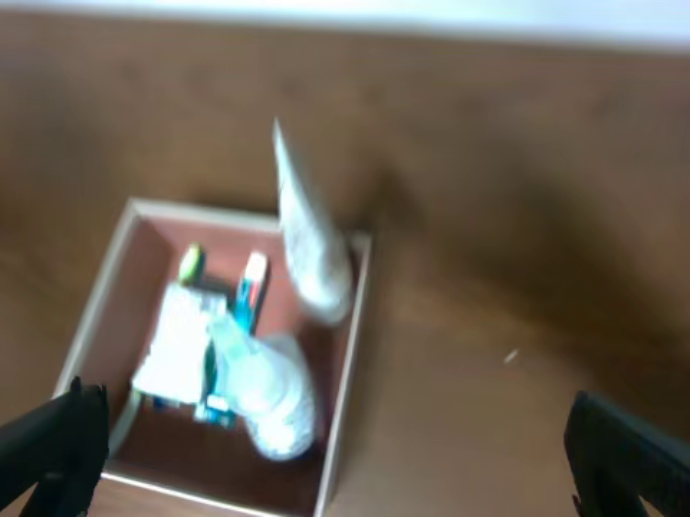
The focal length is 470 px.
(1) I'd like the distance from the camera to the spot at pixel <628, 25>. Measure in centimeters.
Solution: About 50.3 centimeters.
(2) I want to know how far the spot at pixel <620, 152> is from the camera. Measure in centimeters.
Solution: About 46.0 centimeters.
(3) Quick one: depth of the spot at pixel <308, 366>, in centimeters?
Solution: About 39.9 centimeters.
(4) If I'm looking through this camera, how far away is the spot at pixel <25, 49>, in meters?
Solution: About 0.562 meters.
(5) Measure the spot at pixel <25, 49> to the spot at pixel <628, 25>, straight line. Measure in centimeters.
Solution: About 70.4 centimeters.
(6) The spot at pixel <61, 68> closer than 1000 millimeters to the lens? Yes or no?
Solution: Yes.
